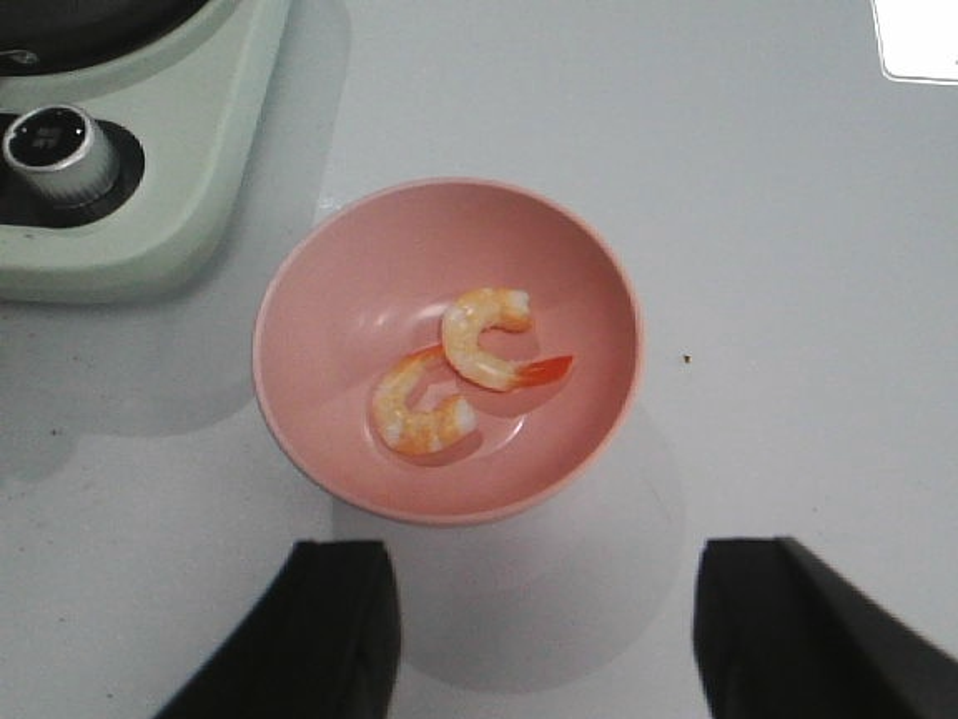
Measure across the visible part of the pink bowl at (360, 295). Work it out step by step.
Real span ≈ 13.3 cm
Edge pixels: (253, 352), (639, 352)
Span in pixels = 639 - 253 = 386 px
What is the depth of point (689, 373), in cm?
34.3
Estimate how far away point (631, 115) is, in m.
0.403
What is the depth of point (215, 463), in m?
0.325
